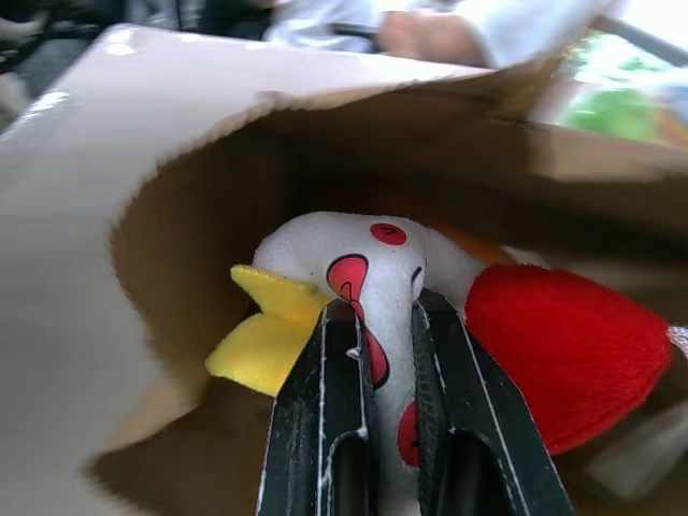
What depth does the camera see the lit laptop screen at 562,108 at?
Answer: not in frame
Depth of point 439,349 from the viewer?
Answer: roughly 2.8 inches
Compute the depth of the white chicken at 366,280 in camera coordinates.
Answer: roughly 3.4 inches
